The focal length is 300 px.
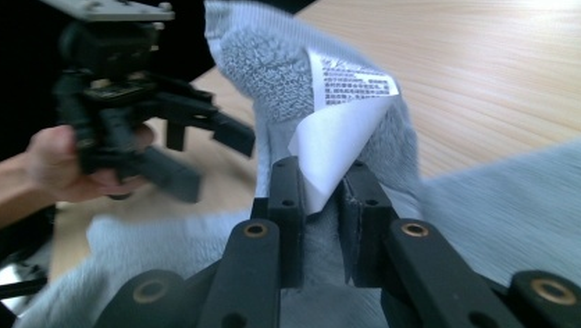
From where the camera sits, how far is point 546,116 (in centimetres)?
20.1

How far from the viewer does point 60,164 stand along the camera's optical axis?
9.02 inches

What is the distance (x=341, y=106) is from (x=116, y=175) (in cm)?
19.5

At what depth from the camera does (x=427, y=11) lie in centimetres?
34.9

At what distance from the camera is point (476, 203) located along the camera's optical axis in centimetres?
17.8

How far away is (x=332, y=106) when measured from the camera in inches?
4.40

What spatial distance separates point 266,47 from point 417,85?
7.00 inches

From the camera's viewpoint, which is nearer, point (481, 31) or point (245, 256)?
point (245, 256)

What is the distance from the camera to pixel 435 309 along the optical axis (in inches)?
1.89

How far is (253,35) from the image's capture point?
0.149 m

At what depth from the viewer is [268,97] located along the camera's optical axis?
14.0cm

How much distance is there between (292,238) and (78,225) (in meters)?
0.329

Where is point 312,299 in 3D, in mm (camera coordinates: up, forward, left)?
(-76, 169, -12)

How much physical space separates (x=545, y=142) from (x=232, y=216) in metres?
0.222

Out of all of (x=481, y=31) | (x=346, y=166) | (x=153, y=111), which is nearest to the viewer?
(x=346, y=166)

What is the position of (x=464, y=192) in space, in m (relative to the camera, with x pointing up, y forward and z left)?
(-0.018, 0.185, -0.108)

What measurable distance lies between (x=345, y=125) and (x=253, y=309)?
0.071 metres

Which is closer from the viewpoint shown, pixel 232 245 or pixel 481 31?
pixel 232 245

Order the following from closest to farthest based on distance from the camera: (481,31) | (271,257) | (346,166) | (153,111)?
(271,257)
(346,166)
(153,111)
(481,31)

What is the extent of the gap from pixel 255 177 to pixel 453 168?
0.156 meters

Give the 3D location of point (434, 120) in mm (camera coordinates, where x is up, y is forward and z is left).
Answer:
(34, 235, -112)

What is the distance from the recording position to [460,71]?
26.1cm

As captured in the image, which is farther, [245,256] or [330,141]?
[330,141]
